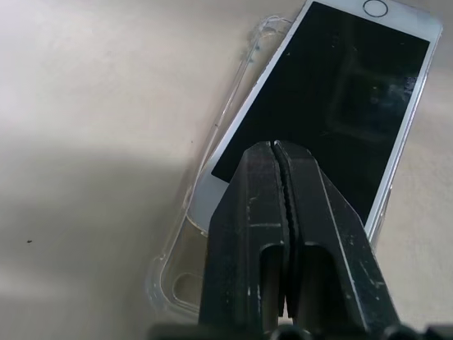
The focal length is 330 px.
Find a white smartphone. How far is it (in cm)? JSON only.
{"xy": [308, 107], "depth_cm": 11.5}
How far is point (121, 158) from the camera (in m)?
0.107
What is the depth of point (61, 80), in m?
0.119
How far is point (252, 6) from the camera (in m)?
0.136
